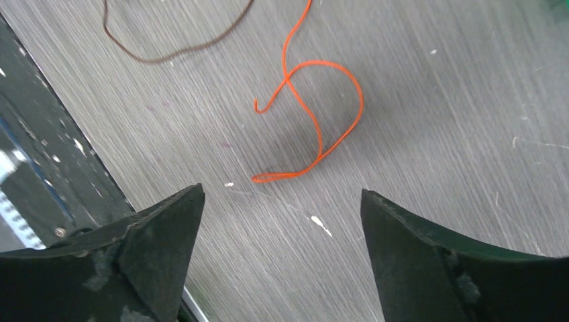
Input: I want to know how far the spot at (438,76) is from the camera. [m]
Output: About 0.220m.
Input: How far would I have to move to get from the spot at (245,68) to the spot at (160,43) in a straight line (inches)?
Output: About 2.8in.
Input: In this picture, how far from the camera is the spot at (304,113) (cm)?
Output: About 23.6cm.
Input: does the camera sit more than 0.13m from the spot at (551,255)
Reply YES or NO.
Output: YES.
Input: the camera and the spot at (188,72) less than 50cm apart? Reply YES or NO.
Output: YES.
